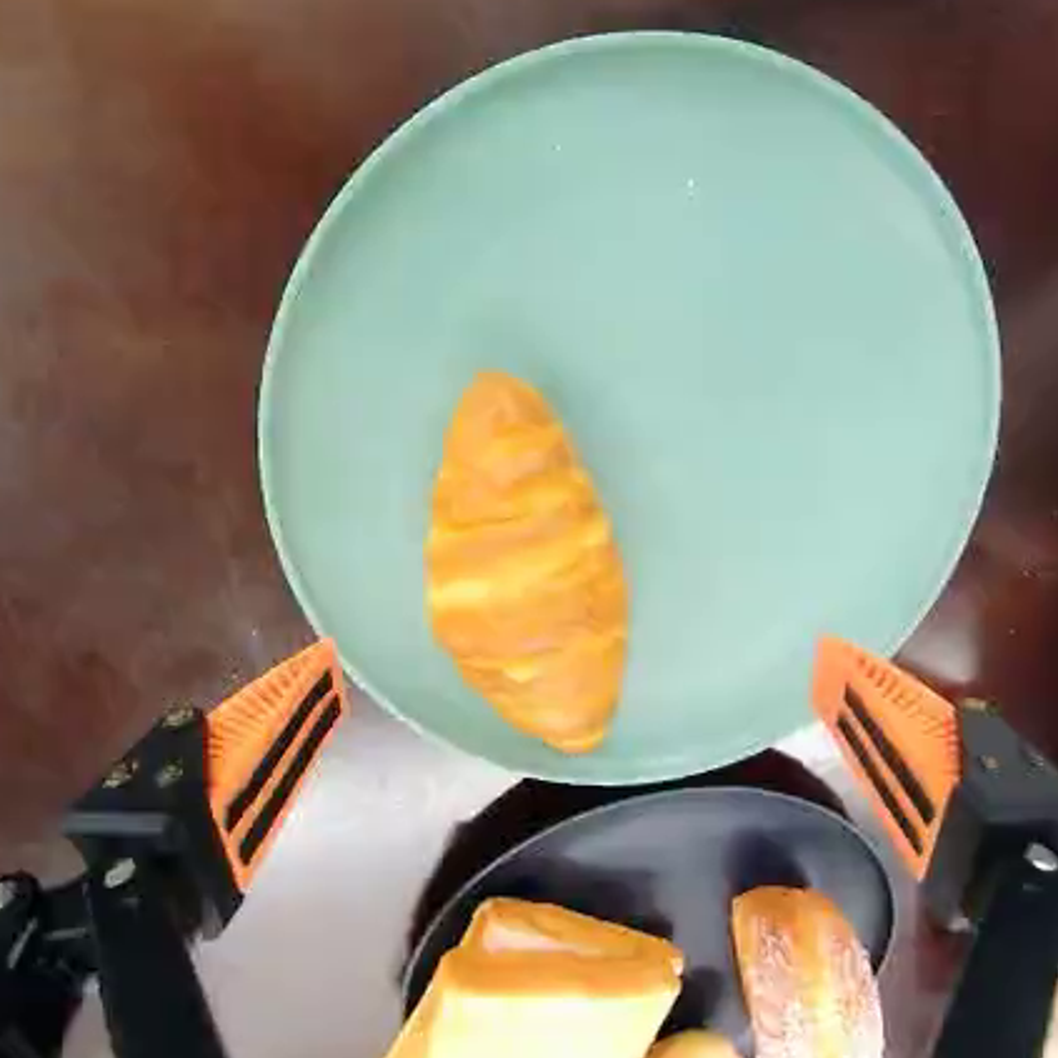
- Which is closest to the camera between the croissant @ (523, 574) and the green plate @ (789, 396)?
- the croissant
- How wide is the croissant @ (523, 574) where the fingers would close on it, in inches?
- approximately 2.5 in
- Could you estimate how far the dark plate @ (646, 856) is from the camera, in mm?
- approximately 288 mm
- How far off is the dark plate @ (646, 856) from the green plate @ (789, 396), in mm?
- approximately 221 mm
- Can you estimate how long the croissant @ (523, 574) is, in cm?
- approximately 12.1 cm
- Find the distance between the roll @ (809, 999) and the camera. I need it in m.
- approximately 0.264 m
